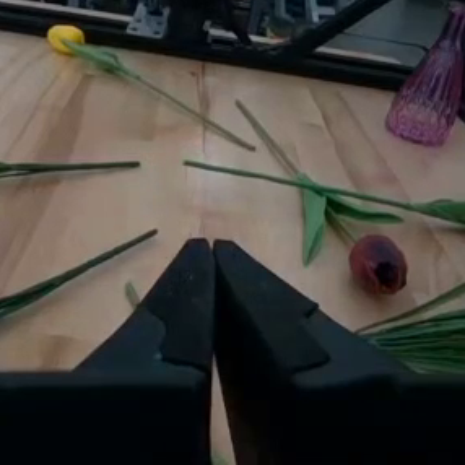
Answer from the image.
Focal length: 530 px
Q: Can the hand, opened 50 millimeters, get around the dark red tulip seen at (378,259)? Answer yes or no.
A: Yes.
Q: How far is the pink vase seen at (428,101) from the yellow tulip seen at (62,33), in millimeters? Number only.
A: 446
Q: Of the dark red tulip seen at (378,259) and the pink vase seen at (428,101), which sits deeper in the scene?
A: pink vase
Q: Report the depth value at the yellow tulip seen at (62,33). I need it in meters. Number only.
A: 0.670
